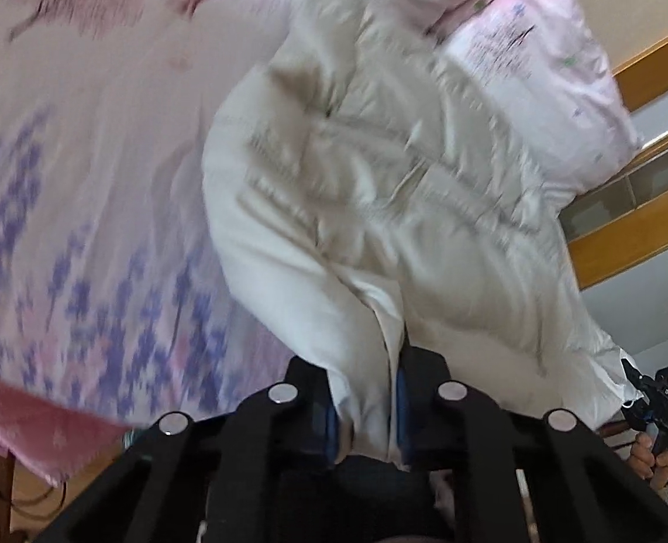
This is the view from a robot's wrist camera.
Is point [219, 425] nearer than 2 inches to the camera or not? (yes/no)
no
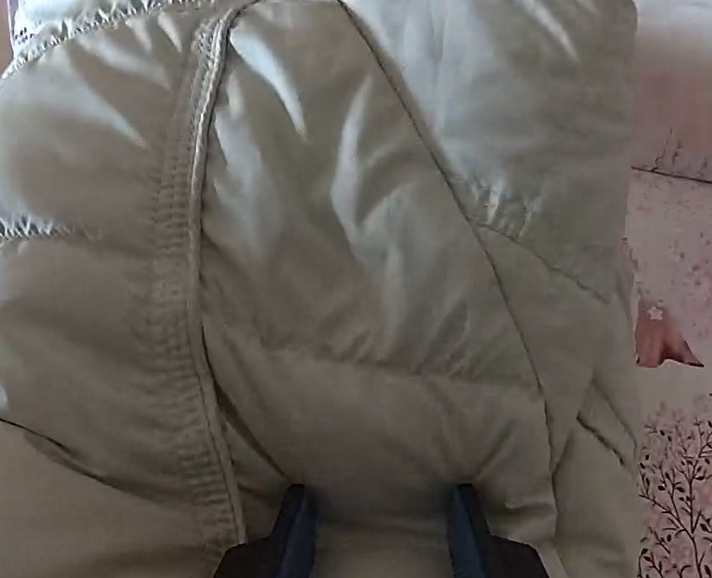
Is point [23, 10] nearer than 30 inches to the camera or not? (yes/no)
yes
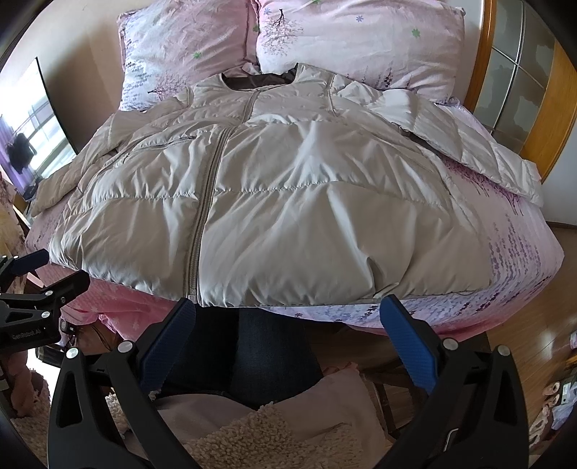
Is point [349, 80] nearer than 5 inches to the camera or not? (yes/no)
no
